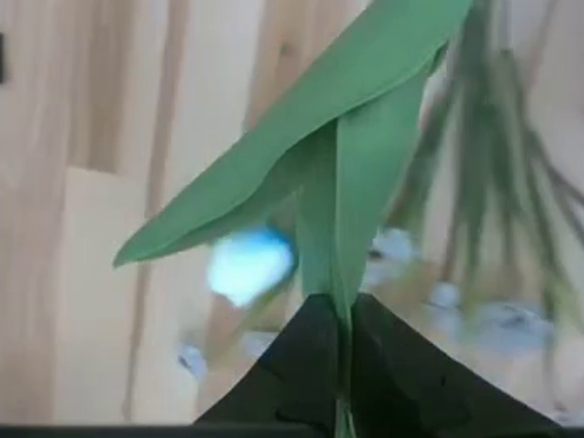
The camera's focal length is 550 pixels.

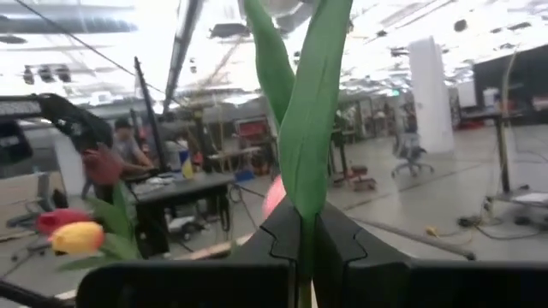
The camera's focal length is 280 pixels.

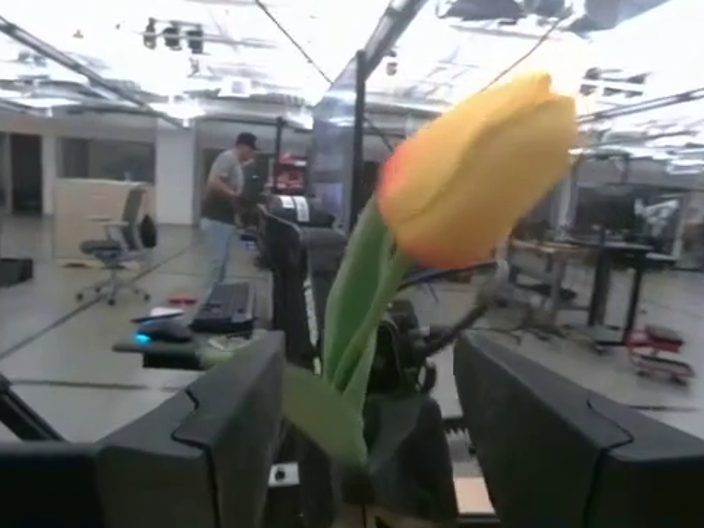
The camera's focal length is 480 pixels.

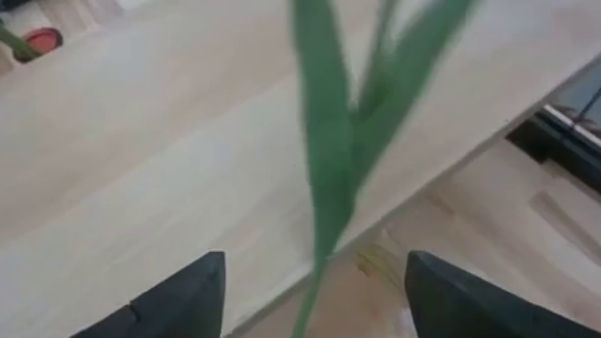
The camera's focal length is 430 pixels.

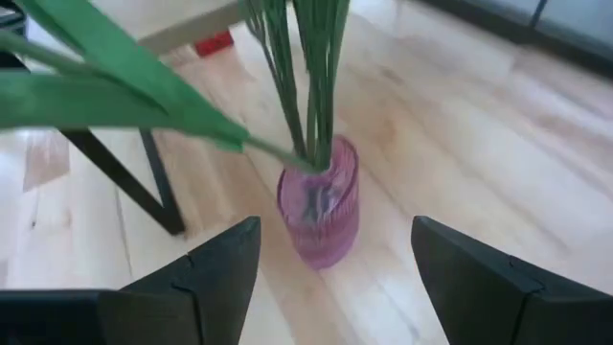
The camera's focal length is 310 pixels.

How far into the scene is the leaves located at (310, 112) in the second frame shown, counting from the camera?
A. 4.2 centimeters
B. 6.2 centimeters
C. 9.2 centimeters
C.
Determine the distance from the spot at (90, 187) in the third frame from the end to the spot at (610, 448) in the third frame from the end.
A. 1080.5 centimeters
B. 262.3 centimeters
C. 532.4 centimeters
C.
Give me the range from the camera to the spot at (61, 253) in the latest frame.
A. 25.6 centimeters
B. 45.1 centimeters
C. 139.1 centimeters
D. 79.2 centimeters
A.
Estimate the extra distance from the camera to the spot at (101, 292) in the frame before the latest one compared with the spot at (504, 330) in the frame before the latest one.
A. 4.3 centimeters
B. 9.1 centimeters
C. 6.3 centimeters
B.
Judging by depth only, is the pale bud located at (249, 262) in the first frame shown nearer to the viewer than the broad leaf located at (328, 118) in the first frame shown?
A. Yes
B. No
B.
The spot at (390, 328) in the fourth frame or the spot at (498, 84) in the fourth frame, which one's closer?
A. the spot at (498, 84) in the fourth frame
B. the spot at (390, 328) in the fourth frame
A.
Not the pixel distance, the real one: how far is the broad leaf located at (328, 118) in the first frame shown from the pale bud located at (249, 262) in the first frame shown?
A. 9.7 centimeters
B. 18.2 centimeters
B.
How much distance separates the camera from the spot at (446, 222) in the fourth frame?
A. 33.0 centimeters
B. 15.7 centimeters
A.
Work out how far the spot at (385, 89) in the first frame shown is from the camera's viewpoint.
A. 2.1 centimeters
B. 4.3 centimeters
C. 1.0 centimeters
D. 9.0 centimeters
D.
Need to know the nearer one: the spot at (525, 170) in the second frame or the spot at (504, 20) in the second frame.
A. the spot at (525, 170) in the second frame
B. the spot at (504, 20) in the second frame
A.
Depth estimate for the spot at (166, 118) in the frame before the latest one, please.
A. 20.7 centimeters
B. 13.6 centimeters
A.
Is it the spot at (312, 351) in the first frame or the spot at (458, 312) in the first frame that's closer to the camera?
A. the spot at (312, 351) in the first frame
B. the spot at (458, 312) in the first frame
A.
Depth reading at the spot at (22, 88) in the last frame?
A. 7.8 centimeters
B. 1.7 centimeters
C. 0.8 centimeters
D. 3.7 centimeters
A.
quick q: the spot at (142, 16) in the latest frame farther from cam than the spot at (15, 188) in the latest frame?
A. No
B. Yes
A.
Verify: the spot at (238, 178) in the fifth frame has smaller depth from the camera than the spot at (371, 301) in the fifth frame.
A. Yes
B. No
B.
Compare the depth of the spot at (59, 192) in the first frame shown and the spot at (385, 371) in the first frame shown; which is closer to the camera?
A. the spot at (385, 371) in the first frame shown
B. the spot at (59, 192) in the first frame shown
A.
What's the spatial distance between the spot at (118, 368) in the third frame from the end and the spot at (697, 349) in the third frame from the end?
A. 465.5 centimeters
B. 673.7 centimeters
A.
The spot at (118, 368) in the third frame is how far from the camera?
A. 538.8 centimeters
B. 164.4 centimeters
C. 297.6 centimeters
C.
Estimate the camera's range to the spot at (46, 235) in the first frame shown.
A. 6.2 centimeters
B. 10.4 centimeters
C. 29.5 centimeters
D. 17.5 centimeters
C.
